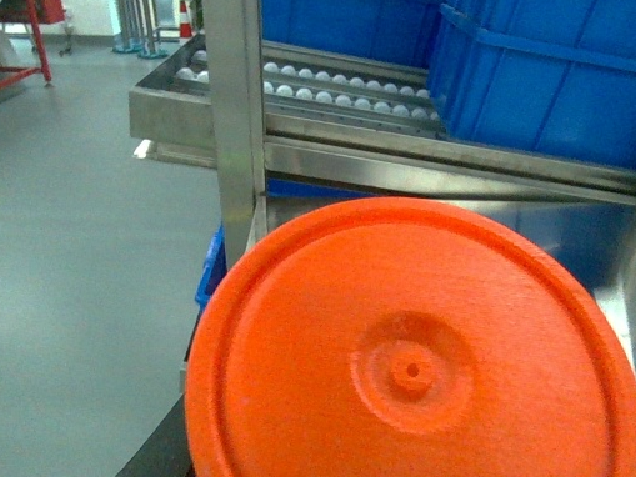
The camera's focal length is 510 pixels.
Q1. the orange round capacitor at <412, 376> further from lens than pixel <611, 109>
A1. no

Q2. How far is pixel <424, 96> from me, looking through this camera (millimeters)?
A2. around 1058 mm

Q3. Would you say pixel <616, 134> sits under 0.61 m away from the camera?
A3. no

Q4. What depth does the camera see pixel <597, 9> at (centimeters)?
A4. around 67.8 cm

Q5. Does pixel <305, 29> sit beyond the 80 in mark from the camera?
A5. no

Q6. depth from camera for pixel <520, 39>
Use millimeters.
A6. around 691 mm

